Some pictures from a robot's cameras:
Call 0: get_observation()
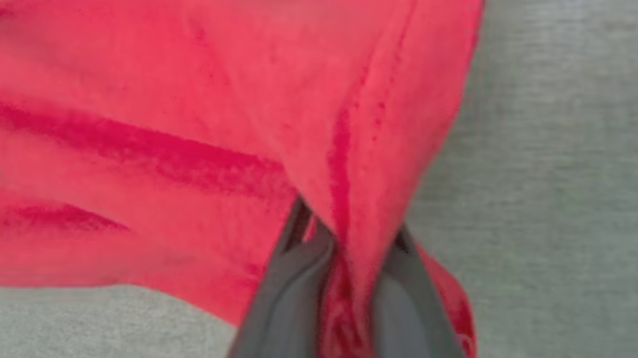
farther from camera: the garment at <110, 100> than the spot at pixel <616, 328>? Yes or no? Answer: Yes
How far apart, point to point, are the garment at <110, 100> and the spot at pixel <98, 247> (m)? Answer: 0.058 metres
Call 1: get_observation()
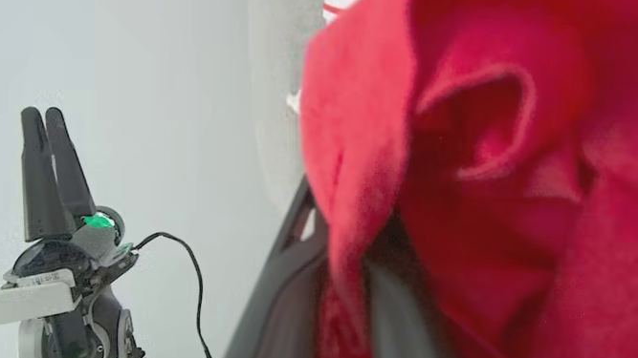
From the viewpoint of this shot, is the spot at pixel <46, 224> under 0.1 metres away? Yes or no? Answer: No
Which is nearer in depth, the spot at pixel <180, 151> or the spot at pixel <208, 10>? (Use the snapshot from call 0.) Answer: The spot at pixel <208, 10>
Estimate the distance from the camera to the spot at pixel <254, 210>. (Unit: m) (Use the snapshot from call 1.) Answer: 0.995 metres
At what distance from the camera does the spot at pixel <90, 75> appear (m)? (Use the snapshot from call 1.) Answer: 0.882 metres
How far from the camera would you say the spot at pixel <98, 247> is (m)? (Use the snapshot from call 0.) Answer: 0.186 metres
